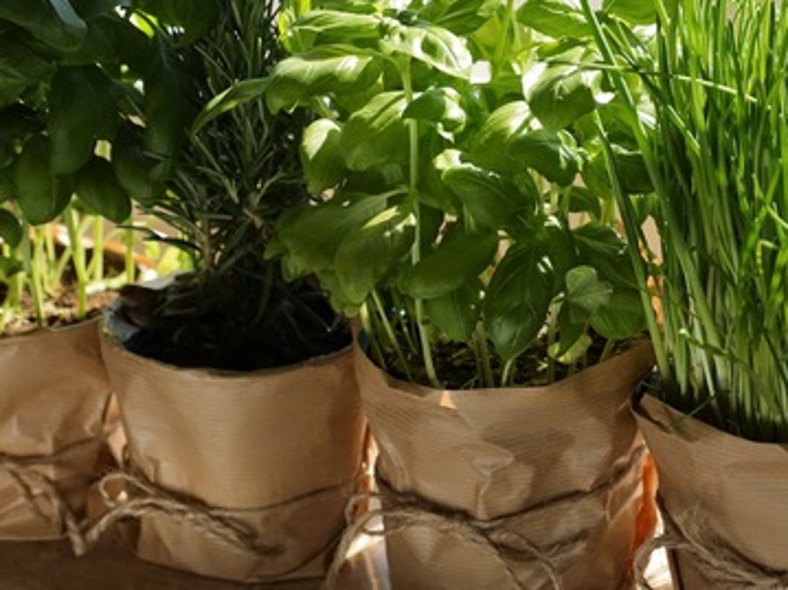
How far does the camera sit from the rosemary plant at (240,60) (metres)?
Answer:
1.198
From this vantage point, how far off is the potted herb at (238,305) (metres)?
Answer:
1.238
Need depth of pixel (275,417) from the camera. [metres]
Answer:
1.182
what is distance of the flower pot at (233,463) to the camera
[metres]
Answer:
1.189
distance camera the twine tied around pot at (185,512)
[metres]
Answer:
1.204
